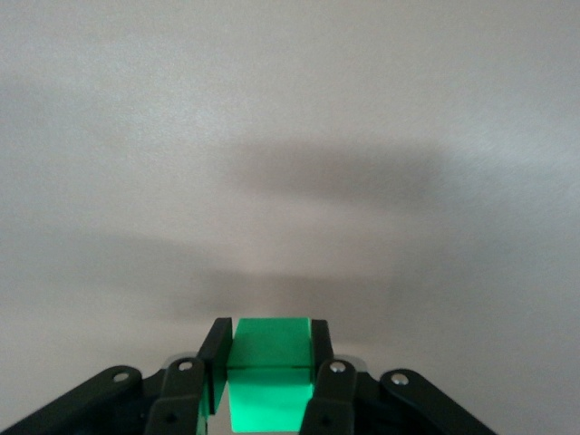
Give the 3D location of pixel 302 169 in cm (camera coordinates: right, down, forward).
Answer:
(0.5, -2.9, 20.2)

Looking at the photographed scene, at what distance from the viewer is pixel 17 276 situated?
216mm

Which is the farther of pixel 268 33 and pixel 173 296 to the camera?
pixel 173 296

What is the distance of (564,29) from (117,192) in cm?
26.1

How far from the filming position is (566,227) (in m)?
0.211

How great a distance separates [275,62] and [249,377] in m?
0.156

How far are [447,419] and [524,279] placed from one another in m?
0.166

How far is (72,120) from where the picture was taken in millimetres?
195

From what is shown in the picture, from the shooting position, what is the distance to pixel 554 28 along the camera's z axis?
0.184 metres

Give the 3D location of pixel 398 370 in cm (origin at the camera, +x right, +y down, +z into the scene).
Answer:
(3.4, 4.8, 11.2)

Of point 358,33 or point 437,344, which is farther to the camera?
point 437,344

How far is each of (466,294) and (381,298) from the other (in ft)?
0.178

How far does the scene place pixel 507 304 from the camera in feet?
0.733

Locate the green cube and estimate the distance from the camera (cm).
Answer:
(269, 371), 13.7 cm

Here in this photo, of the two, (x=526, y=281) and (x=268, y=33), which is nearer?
(x=268, y=33)

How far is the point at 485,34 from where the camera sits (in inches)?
7.29

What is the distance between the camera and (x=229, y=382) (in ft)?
0.453

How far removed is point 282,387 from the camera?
13.9 centimetres
